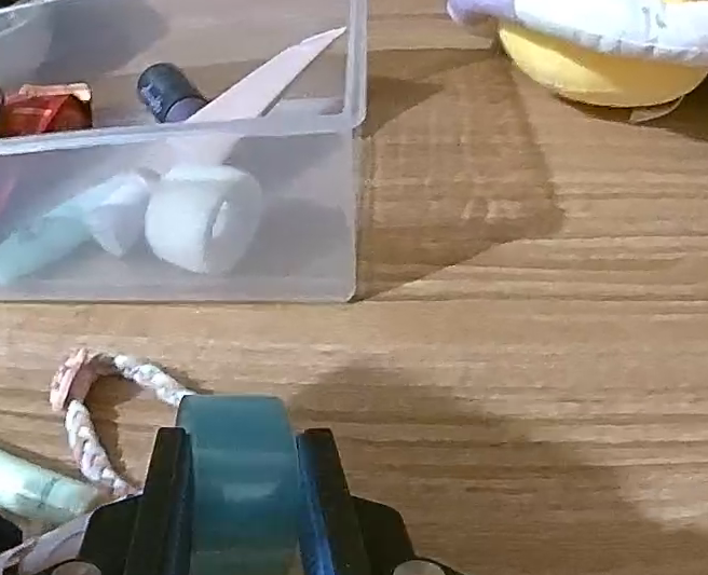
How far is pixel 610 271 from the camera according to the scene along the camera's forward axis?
23.4 centimetres

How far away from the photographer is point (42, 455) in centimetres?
18.9

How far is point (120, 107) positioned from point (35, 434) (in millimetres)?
214

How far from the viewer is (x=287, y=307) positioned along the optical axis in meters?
0.23

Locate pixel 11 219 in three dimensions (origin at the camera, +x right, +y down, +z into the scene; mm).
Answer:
(-117, -24, 208)

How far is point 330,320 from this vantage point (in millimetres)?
226

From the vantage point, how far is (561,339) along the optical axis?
213 mm

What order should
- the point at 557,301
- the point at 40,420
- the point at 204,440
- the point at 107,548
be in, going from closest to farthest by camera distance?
the point at 107,548 < the point at 204,440 < the point at 40,420 < the point at 557,301

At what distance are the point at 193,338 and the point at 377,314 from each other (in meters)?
0.06

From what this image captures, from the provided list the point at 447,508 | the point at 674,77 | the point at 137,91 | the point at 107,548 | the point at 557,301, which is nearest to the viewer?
the point at 107,548

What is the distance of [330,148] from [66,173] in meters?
0.08

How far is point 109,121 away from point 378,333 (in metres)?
0.21

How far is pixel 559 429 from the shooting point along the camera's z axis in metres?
0.19

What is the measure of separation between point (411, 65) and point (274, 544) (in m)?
0.31

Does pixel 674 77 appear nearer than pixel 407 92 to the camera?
Yes

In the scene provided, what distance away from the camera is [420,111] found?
12.74 inches

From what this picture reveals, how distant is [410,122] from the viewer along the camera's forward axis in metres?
0.32

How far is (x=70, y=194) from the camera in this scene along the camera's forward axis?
0.656ft

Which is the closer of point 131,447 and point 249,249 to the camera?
point 131,447

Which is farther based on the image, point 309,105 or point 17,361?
point 309,105

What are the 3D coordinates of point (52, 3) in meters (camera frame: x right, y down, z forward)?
(-0.152, -0.150, 0.300)

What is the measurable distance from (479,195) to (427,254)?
0.140ft

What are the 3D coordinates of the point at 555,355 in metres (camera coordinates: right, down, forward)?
(0.066, 0.022, 0.209)
